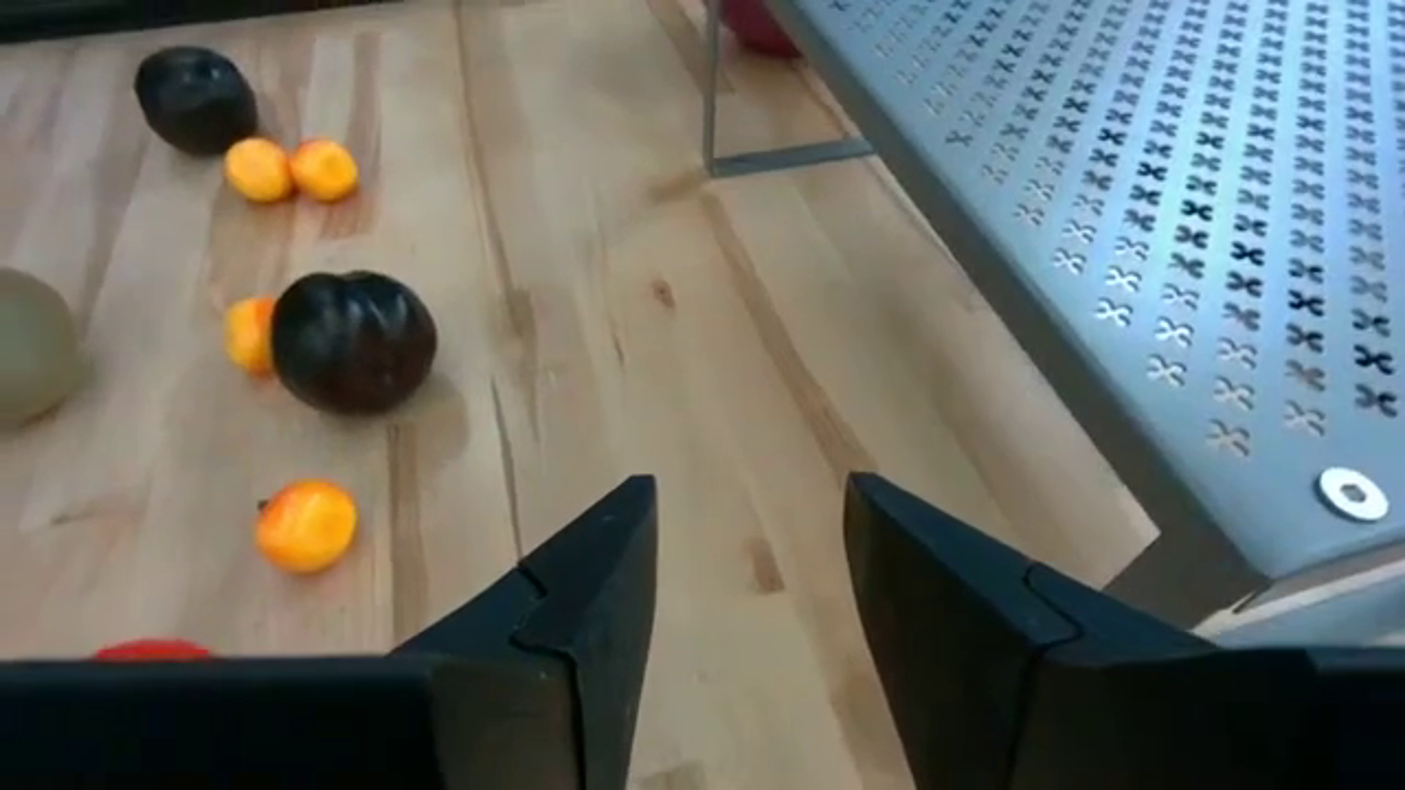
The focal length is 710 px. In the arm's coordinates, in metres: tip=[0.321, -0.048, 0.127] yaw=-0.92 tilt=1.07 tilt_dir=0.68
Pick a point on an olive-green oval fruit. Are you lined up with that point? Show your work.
Olive-green oval fruit: pixel (40, 358)
Spot straight below the gripper: (751, 757)
Error right in the image ≈ -0.276 m
Error up in the image ≈ 0.134 m
Image right, in the arm's axes = (cos(yaw), sin(yaw)) = (cos(-0.92), sin(-0.92)) = (0.606, -0.796)
Image up, in the arm's axes = (-sin(yaw), cos(yaw)) = (0.796, 0.606)
Move = error right · image right + error up · image up = -0.276 · (0.606, -0.796) + 0.134 · (0.796, 0.606) = (-0.061, 0.301) m
Goal = tip + move = (0.321, -0.048) + (-0.061, 0.301) = (0.260, 0.253) m
Length of the move = √((-0.061)² + 0.301²) = 0.307 m
Lined up (within 0.02 m)? 0.307 ≥ 0.02, so no
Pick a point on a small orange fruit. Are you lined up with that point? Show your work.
Small orange fruit: pixel (304, 529)
Spot straight below the gripper: (751, 757)
Error right in the image ≈ -0.149 m
Error up in the image ≈ 0.063 m
Image right, in the arm's axes = (cos(yaw), sin(yaw)) = (cos(-0.92), sin(-0.92)) = (0.606, -0.796)
Image up, in the arm's axes = (-sin(yaw), cos(yaw)) = (0.796, 0.606)
Move = error right · image right + error up · image up = -0.149 · (0.606, -0.796) + 0.063 · (0.796, 0.606) = (-0.040, 0.157) m
Goal = tip + move = (0.321, -0.048) + (-0.040, 0.157) = (0.281, 0.109) m
Length of the move = √((-0.040)² + 0.157²) = 0.162 m
Lined up (within 0.02 m)? 0.162 ≥ 0.02, so no
